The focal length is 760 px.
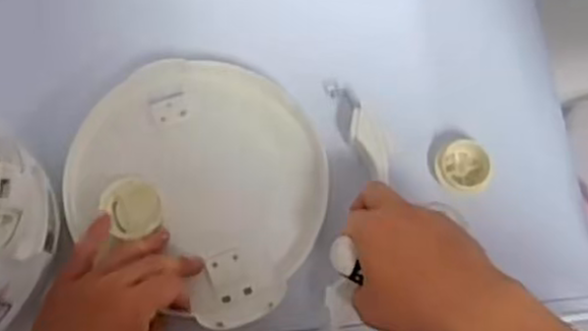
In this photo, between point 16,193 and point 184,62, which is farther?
point 184,62

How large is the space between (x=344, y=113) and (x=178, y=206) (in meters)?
0.161

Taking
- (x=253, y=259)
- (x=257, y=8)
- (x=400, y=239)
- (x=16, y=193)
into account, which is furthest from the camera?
(x=257, y=8)

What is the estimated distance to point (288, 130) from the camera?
632 millimetres

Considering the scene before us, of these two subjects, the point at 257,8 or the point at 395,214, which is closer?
the point at 395,214

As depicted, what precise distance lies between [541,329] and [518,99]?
26.4 centimetres

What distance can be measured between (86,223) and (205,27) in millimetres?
210

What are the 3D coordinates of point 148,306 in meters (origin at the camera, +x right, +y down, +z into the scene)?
(-0.102, 0.098, 0.527)

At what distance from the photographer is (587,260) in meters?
0.635

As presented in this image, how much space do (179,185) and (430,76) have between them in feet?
0.779

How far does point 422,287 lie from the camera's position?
477mm

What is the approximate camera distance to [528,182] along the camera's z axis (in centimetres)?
64.7

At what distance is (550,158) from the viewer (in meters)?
0.643

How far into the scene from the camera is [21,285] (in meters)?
0.515

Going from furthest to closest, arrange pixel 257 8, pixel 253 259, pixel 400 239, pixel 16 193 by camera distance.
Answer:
pixel 257 8 → pixel 253 259 → pixel 400 239 → pixel 16 193

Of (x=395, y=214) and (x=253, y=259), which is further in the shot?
(x=253, y=259)

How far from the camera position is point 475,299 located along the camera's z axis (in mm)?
459

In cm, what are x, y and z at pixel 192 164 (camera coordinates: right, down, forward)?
(-8.5, -0.1, 62.9)

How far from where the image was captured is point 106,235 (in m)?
0.573

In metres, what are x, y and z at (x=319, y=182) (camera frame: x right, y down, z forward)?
(0.021, 0.014, 0.615)

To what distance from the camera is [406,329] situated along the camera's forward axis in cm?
48.7

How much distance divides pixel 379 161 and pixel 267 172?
9.4 cm

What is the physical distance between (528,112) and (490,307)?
249 mm
